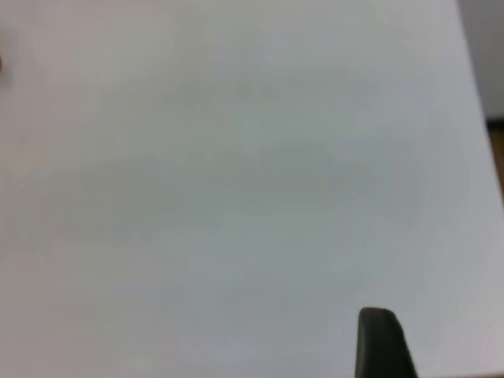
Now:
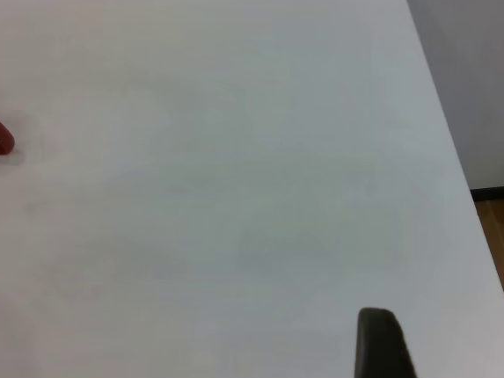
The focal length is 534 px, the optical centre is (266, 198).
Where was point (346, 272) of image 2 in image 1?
[350, 212]
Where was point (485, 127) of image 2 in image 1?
[498, 56]
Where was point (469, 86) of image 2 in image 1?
[486, 11]
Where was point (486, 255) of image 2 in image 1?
[494, 199]
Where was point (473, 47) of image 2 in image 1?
out of view
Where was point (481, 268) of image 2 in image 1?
[488, 212]
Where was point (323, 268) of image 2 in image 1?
[325, 207]
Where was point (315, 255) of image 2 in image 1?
[318, 194]
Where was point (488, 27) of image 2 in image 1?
out of view
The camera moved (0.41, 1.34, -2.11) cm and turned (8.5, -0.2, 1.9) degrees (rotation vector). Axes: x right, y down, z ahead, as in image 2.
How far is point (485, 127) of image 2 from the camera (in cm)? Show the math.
In image 1: (498, 56)
Lens distortion: small
With the camera's turn undone = (498, 56) rotated by (-8.5, 0.2, -1.9) degrees = (490, 131)
Shift in x = 490 - 485 = 5 px, too small to triangulate
Depth ≈ 131.0 cm
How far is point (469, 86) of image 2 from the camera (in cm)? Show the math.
In image 1: (486, 11)
Lens distortion: small
With the camera's turn undone = (486, 11) rotated by (-8.5, 0.2, -1.9) degrees = (475, 89)
Shift in x = 475 - 469 = 6 px, too small to triangulate
Depth ≈ 115.0 cm
